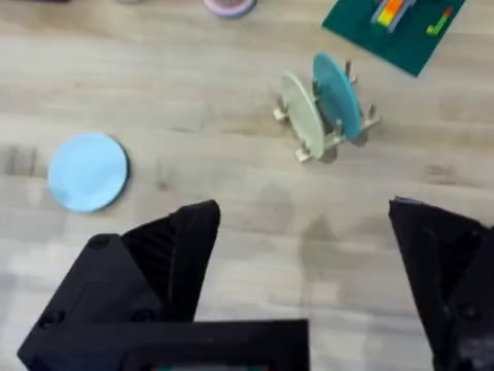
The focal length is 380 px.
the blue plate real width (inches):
4.9
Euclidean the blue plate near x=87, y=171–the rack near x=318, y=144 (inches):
13.3
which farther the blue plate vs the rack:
blue plate
